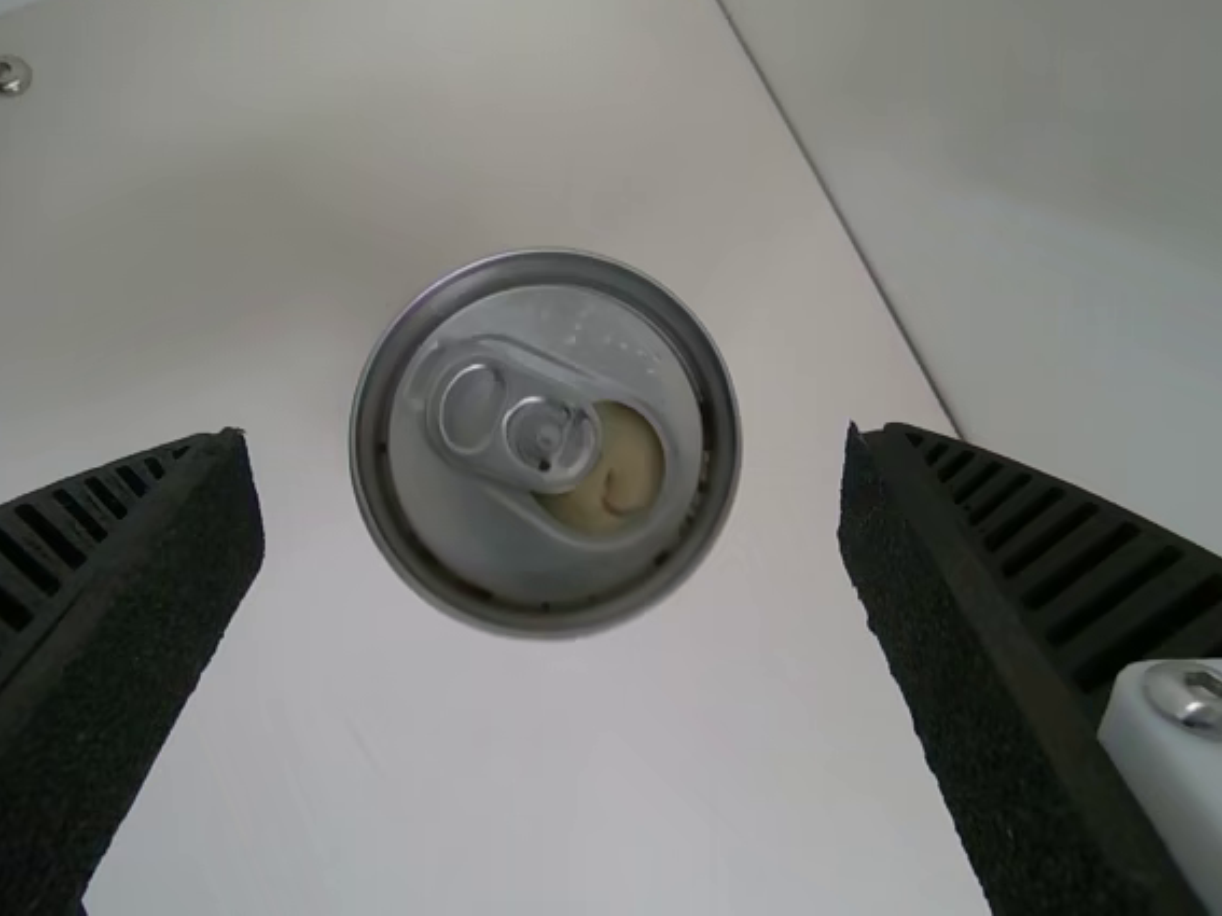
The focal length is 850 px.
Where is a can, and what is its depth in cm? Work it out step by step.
Pixel: (546, 414)
Edge pixels: (352, 442), (740, 442)
Apparent size = 740 - 352 = 388 px
Actual size ~ 12.1 cm
Distance from the camera = focal length * actual size / apparent size = 850 * 12.1 / 388 = 26.5 cm
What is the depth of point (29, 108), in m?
0.262
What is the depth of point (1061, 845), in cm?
6.1
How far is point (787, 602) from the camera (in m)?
0.266
